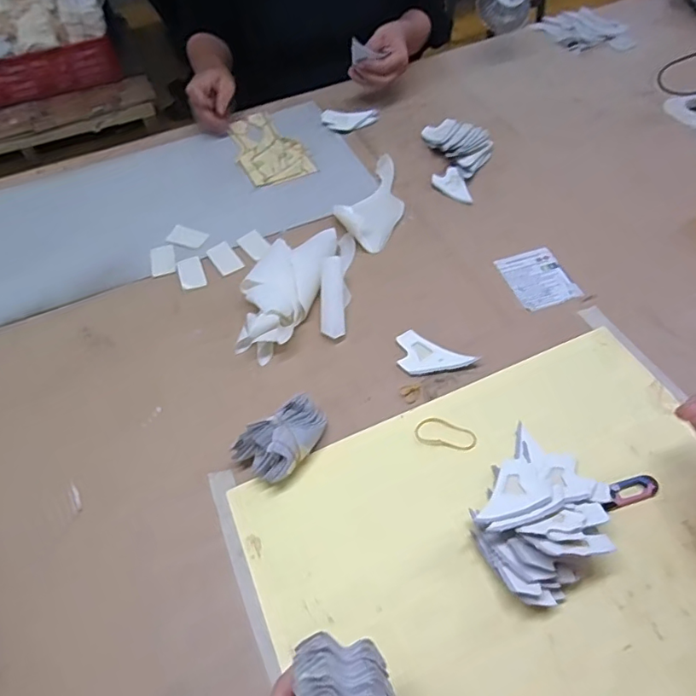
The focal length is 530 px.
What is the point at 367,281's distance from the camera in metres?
0.650

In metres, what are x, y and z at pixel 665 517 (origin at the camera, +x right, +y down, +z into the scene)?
(0.278, 0.148, 0.464)

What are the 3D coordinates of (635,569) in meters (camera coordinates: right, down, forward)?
(0.240, 0.185, 0.444)

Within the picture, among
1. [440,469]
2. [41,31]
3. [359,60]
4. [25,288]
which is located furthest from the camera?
[41,31]

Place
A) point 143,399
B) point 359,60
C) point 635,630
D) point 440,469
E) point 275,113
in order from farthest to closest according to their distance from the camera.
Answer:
point 275,113 → point 359,60 → point 143,399 → point 440,469 → point 635,630

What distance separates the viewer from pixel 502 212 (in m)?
0.728

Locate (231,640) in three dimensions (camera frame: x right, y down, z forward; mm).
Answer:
(-94, 237, 430)

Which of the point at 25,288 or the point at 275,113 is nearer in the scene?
the point at 25,288

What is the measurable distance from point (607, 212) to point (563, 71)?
345 millimetres

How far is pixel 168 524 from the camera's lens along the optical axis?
1.616 feet

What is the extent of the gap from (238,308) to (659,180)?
0.622 meters

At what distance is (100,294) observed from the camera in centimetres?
66.1

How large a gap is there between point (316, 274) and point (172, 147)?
384mm

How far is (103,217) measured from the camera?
736 mm

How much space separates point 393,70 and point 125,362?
0.604m

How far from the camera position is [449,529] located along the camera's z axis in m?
0.470

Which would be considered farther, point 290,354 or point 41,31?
point 41,31

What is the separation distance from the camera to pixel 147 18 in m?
2.424

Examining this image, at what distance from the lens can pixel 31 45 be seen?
1937 mm

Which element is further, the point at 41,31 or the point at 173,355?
the point at 41,31

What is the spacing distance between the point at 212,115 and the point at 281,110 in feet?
0.426

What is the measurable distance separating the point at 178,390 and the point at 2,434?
18.3cm

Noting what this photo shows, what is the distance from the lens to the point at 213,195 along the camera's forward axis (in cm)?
75.8
